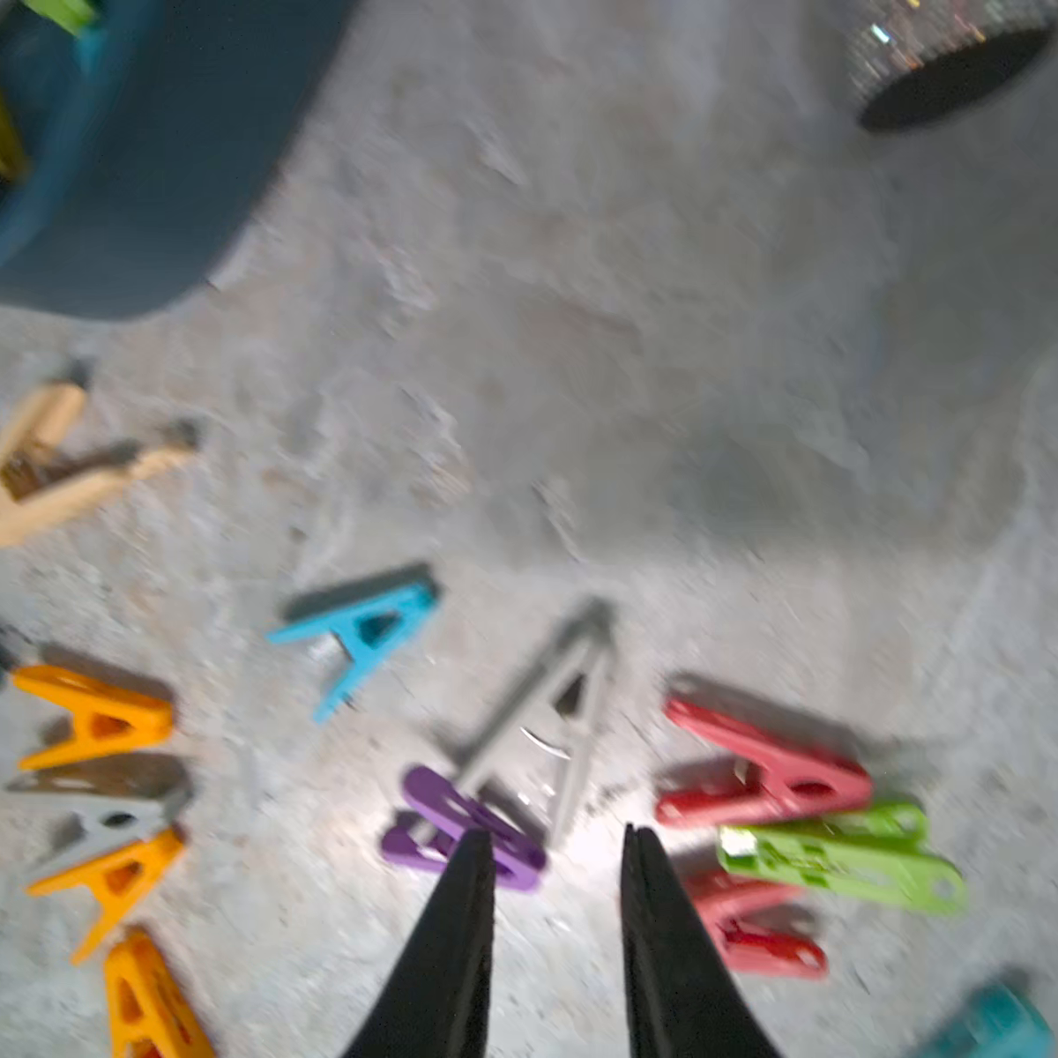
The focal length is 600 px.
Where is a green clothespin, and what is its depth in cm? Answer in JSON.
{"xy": [852, 853], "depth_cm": 14.9}
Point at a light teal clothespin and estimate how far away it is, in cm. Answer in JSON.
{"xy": [376, 622], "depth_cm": 17.4}
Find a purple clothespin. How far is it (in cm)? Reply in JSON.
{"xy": [428, 791], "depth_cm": 16.5}
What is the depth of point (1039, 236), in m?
0.153
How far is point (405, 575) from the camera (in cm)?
17.6
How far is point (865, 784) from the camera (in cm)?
15.6
